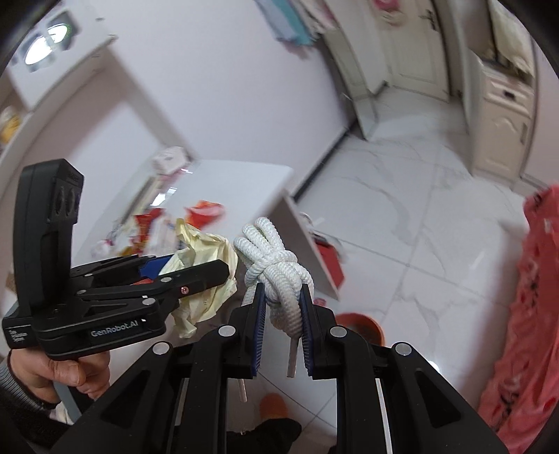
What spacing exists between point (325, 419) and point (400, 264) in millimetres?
776

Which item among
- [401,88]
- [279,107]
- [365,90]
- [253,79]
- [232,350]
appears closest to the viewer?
[232,350]

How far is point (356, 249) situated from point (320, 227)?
0.265m

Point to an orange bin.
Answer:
[360, 326]

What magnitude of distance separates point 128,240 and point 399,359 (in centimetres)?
73.5

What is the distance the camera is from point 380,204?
3.716ft

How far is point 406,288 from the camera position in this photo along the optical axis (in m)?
0.821

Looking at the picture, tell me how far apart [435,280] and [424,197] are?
1.695ft

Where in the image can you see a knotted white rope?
(276, 269)

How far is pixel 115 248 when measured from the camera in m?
0.510

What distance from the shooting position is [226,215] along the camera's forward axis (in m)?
0.397

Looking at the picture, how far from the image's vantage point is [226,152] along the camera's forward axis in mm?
936

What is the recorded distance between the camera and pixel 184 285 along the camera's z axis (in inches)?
4.99

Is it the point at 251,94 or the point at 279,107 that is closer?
the point at 251,94

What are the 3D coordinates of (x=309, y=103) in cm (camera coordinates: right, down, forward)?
(19.9, -86.6, 120.2)

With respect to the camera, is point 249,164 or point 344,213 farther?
point 344,213

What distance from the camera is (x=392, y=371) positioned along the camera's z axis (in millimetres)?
60

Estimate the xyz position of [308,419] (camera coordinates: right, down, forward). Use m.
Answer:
(0.122, 0.764, 0.654)

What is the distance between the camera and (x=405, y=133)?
1.395 meters
